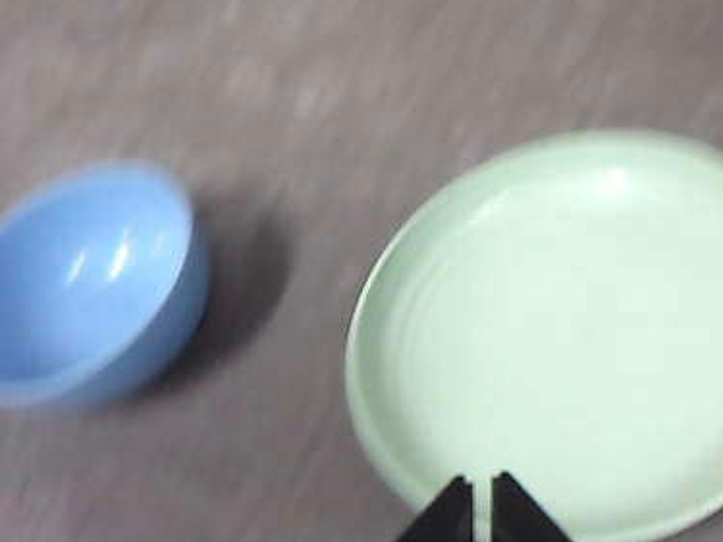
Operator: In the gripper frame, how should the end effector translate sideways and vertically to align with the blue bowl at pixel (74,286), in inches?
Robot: left by 8.7 in / down by 3.8 in
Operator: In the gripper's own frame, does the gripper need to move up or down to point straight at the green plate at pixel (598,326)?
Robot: down
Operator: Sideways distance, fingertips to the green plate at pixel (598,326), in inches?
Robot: right by 2.1 in
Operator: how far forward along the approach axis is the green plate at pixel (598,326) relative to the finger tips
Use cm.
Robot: ~24.5 cm
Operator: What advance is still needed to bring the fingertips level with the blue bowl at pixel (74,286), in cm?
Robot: ~34.1 cm
